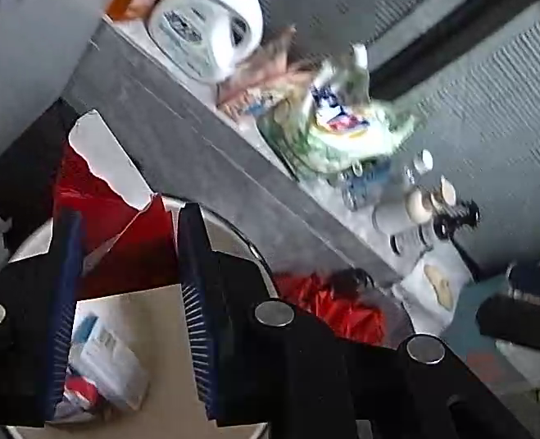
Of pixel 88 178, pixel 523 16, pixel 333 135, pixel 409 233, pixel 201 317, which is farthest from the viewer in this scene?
pixel 409 233

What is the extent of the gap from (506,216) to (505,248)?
11.3 cm

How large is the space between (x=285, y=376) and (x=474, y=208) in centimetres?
92.2

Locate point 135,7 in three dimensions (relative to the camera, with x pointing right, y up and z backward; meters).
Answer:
(-0.214, 0.347, -0.756)

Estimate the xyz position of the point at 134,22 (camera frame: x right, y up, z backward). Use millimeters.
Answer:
(-226, 336, -794)

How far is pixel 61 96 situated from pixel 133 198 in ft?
3.240

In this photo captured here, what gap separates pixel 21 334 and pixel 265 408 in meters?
0.041

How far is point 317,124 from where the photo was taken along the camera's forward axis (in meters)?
0.808

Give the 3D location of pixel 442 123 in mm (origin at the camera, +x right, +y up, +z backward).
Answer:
(321, 155, -878)

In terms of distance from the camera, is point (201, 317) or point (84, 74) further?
point (84, 74)

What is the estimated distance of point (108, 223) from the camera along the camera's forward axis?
0.398 feet

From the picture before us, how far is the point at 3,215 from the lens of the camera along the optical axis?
932mm

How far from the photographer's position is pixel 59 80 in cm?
82.4

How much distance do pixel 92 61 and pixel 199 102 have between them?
223 millimetres

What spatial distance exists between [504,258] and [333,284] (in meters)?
0.414

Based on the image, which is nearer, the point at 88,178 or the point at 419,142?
the point at 88,178

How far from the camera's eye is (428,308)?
1.084 metres

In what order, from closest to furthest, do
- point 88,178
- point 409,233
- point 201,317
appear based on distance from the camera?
point 201,317, point 88,178, point 409,233

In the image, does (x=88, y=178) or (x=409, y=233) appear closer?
(x=88, y=178)

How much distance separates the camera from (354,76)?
2.463 ft

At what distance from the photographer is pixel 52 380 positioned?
7.1 centimetres

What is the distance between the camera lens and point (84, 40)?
2.485ft

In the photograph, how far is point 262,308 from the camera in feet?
0.284
